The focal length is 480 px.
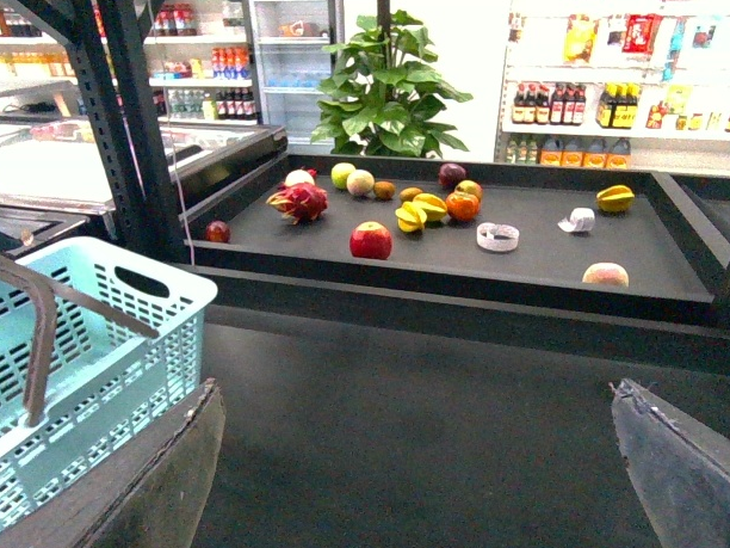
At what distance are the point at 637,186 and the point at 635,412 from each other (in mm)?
1543

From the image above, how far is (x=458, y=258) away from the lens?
1086 mm

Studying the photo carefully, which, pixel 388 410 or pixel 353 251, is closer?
pixel 388 410

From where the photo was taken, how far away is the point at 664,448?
82 millimetres

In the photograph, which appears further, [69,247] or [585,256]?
[585,256]

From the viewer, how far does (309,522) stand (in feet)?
1.72

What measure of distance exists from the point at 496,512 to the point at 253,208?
3.547 feet

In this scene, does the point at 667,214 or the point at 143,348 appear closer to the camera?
the point at 143,348

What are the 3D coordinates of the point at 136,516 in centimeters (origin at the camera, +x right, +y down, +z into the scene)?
(-3.3, 3.5, 6.8)

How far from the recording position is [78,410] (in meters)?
0.43

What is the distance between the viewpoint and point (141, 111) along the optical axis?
2.796 feet

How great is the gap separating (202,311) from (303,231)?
2.345ft

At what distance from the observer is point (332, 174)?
151.9cm

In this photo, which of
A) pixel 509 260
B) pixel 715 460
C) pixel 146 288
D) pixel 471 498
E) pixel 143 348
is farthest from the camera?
pixel 509 260

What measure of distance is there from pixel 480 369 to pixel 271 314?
386mm

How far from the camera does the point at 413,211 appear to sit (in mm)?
1236

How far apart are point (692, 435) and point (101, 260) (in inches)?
27.21

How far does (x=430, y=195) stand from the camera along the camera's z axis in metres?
1.32

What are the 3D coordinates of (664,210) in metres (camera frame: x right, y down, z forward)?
(0.774, -0.163, 1.213)

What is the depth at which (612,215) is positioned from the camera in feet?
4.20

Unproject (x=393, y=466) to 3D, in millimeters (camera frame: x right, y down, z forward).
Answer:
(35, 240, 587)

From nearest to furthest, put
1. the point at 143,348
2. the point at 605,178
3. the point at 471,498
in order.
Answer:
1. the point at 143,348
2. the point at 471,498
3. the point at 605,178
